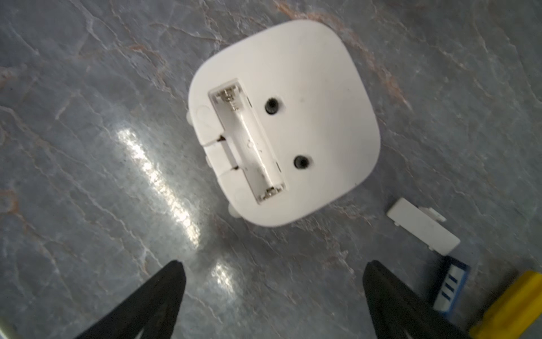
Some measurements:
1. What's the distance to the small white rounded-square plastic alarm at [322, 126] from the camera position (cm)? Leave out the unit.
9.7
2. Is the point at [86, 42] farther from the camera than the point at [283, 57]? Answer yes or no.
Yes
3. What depth does the camera see the point at [346, 276] at (cm)? Leave out the unit.
14.0
